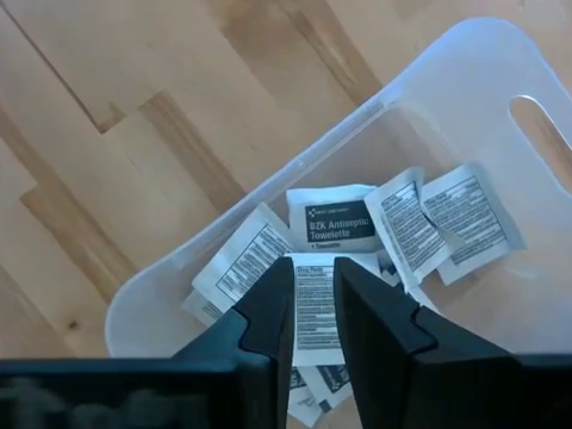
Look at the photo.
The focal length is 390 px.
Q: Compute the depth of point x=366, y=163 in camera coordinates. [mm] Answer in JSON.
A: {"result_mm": 224}
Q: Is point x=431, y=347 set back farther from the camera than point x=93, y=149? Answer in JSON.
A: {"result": false}
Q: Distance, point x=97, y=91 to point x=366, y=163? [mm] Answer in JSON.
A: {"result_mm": 156}
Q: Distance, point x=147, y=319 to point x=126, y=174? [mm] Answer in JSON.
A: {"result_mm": 82}
